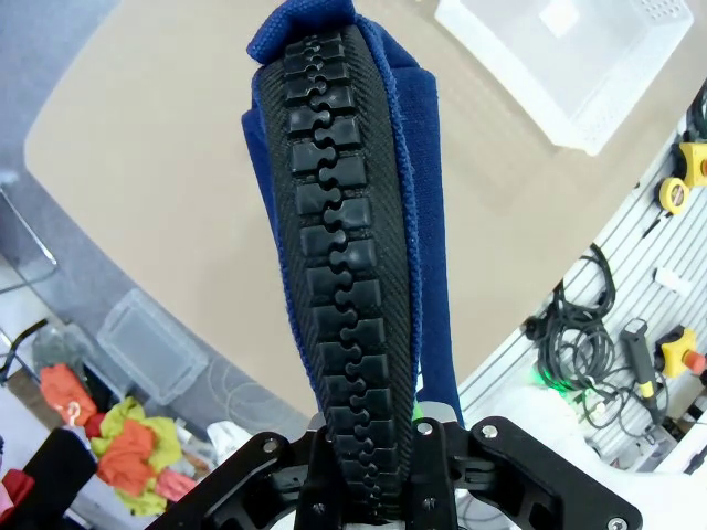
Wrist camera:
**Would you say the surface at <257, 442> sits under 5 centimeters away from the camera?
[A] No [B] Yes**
A

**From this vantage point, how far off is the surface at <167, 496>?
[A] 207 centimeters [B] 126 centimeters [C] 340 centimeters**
B

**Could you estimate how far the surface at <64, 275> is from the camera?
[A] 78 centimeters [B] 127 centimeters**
B

